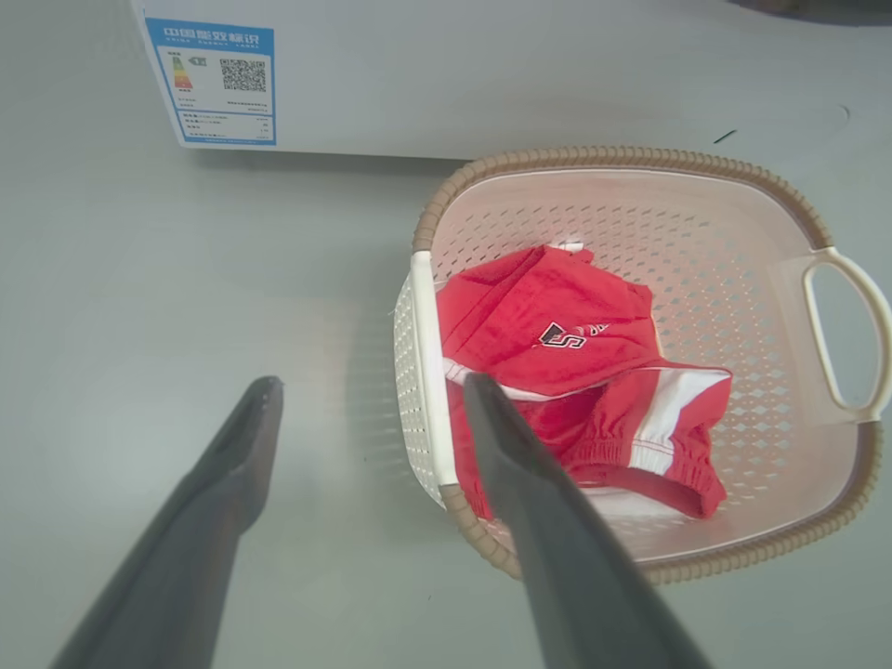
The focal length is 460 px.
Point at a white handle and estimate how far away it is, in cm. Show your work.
Location: (863, 412)
Opposite edges: (832, 247), (878, 417)
Span in pixels = √((878 - 832)² + (417 - 247)²) = 176 px
True span ≈ 11.0 cm
Distance from the camera = focal length × true span / span in pixels = 460 × 11.0 / 176 = 28.8 cm
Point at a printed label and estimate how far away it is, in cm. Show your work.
Location: (216, 57)
Opposite edges: (164, 81), (273, 81)
Span in pixels = 273 - 164 = 109 px
True span ≈ 6.6 cm
Distance from the camera = focal length × true span / span in pixels = 460 × 6.6 / 109 = 27.9 cm
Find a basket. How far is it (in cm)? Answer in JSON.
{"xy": [694, 224], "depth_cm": 33.0}
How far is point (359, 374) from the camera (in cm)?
36.3
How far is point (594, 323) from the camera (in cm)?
33.7
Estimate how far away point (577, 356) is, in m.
0.314
